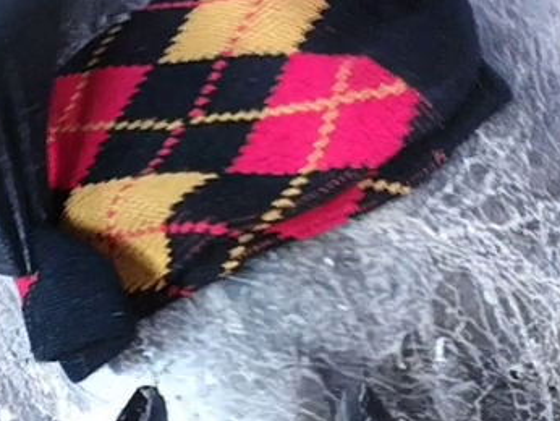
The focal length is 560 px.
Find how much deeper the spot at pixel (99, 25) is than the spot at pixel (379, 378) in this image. Around 3.2 centimeters, I think.
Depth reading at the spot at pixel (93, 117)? I'd say 14.2 centimeters.
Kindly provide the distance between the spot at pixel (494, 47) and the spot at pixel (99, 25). Roughly 11.7 centimeters.
